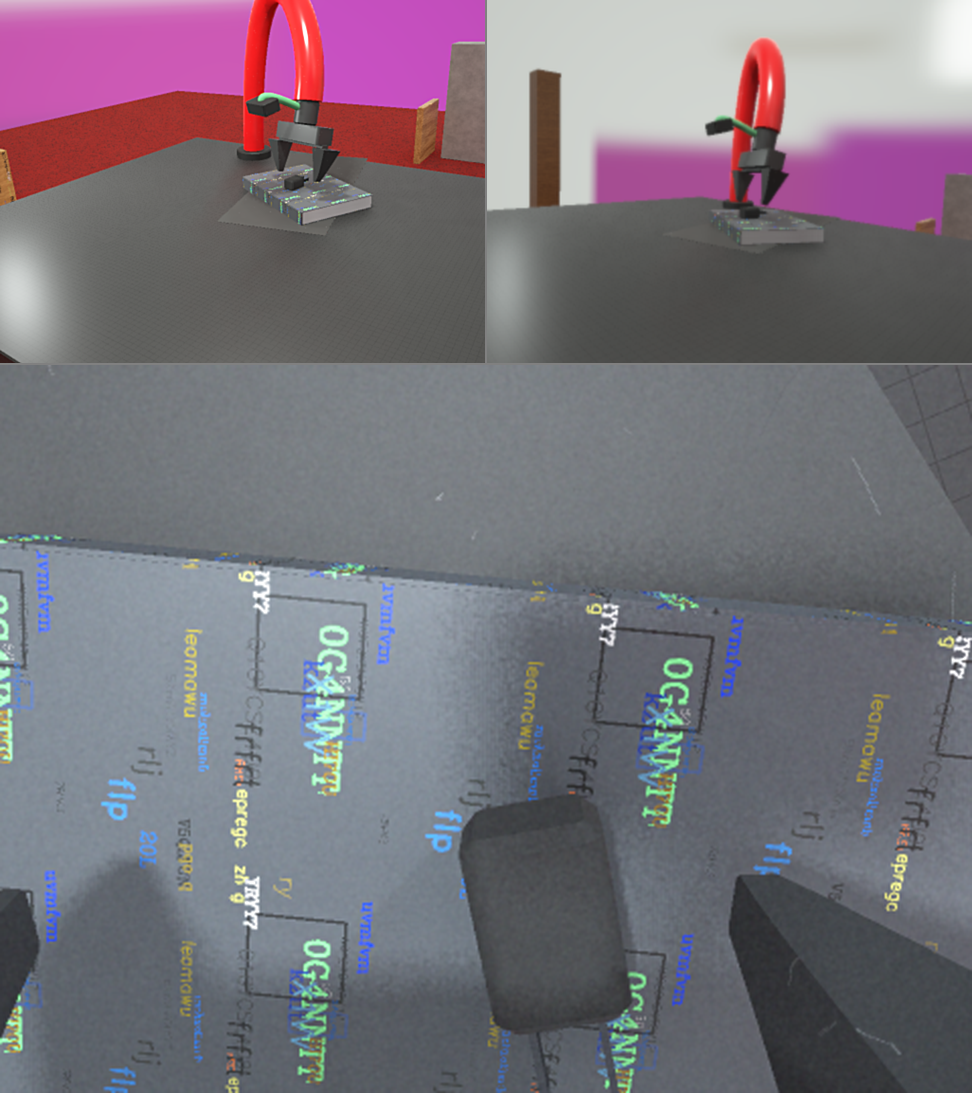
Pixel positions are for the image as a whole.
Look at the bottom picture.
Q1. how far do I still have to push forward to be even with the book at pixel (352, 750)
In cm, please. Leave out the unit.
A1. 3.7

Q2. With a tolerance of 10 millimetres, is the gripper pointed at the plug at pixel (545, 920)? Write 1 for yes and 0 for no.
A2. 0

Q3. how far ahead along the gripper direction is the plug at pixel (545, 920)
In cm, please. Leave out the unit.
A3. 0.8

